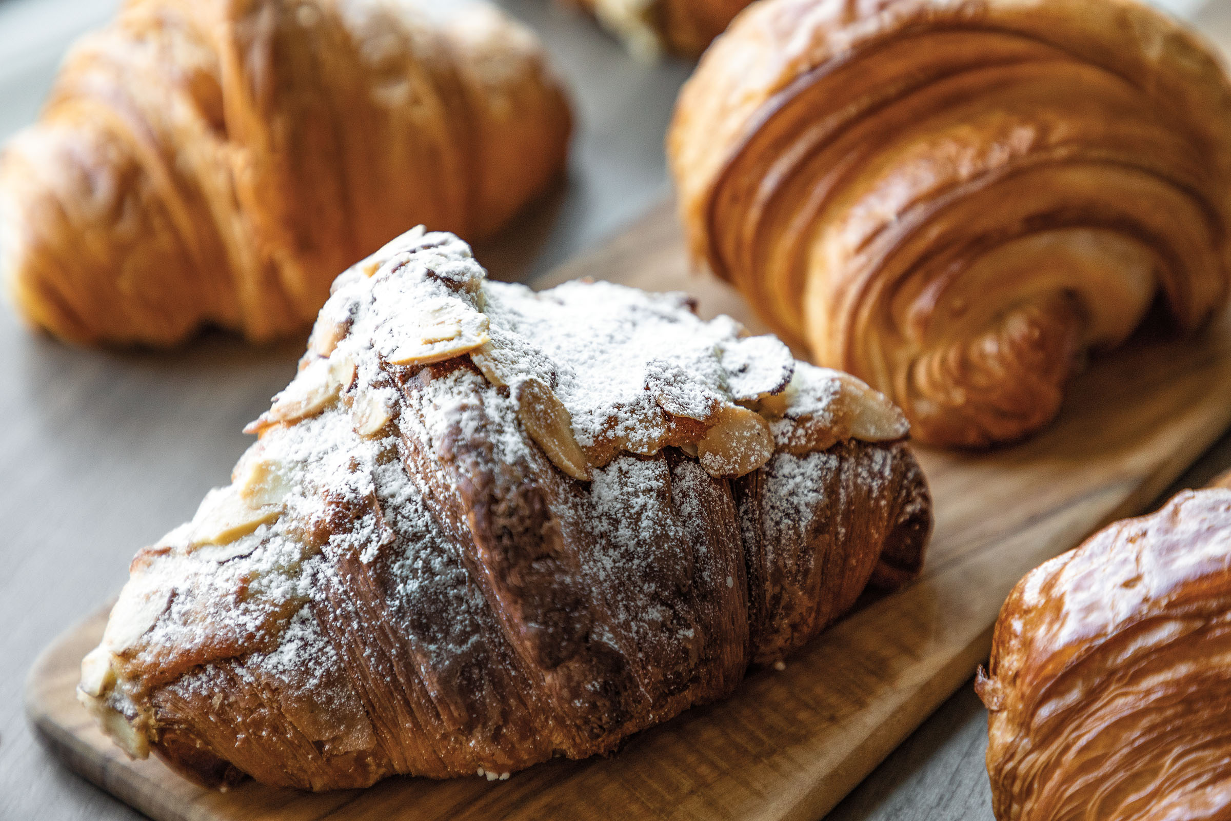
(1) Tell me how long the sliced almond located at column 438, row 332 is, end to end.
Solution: Approx. 1.8 cm.
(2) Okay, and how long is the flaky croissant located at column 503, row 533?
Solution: Approx. 14.3 cm.
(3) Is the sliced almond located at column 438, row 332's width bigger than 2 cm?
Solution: No.
